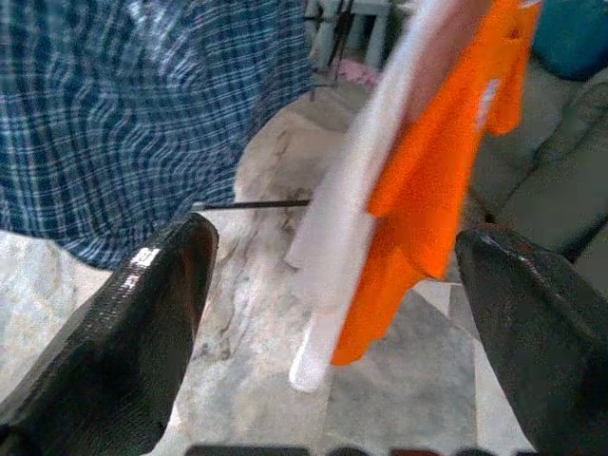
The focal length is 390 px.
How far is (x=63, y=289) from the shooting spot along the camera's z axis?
87.2cm

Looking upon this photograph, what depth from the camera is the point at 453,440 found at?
30.17 inches

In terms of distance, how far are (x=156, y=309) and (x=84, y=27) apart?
29.8 cm

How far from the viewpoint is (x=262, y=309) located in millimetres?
896

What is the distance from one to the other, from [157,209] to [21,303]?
0.626 m

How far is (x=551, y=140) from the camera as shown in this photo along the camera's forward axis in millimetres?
884

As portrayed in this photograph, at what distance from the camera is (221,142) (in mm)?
474

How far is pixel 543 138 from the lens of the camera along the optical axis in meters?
0.891

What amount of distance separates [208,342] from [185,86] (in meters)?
0.594

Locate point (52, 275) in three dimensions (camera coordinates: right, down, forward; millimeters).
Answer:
(-583, 121, 893)

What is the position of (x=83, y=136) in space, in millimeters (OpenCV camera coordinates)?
(-185, -73, 322)

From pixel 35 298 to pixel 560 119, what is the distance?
1.236 meters

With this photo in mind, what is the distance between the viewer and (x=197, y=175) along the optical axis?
18.63 inches

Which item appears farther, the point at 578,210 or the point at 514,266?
the point at 578,210

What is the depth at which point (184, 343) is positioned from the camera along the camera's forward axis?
0.080 meters

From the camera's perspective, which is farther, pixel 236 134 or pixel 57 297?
pixel 57 297

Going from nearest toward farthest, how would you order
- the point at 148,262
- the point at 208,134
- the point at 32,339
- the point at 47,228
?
1. the point at 148,262
2. the point at 47,228
3. the point at 208,134
4. the point at 32,339
